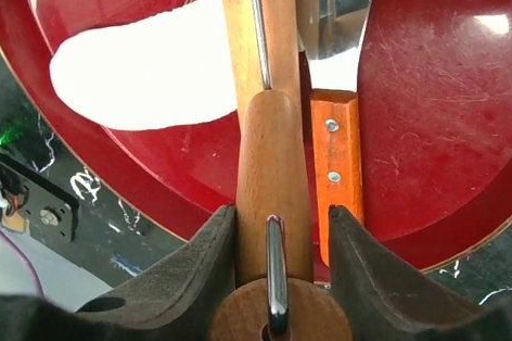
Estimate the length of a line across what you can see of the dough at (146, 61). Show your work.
Physical size ≈ 6.5 cm
Edge pixels: (131, 23), (171, 126)
Size in the image = √((171 - 131)² + (126 - 23)²) = 110 px
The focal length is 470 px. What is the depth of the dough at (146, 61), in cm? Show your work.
Distance = focal length × physical size / size in the image = 470 × 6.5 / 110 = 27.8 cm
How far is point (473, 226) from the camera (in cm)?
23.0
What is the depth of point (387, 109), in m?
0.227
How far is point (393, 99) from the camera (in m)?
0.222
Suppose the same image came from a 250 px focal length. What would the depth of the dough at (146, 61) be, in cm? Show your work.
Distance = focal length × physical size / size in the image = 250 × 6.5 / 110 = 14.8 cm
